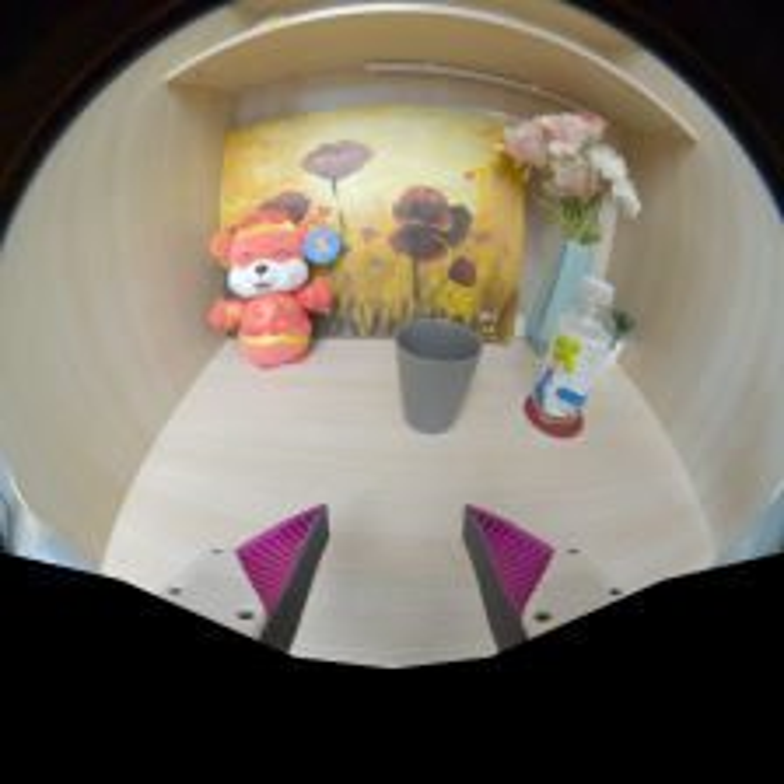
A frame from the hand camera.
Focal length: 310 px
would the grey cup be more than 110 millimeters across No
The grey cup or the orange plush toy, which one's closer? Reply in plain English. Measured from the camera, the closer of the orange plush toy and the grey cup is the grey cup.
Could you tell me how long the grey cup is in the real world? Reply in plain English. The span of the grey cup along its longest direction is 124 millimeters.
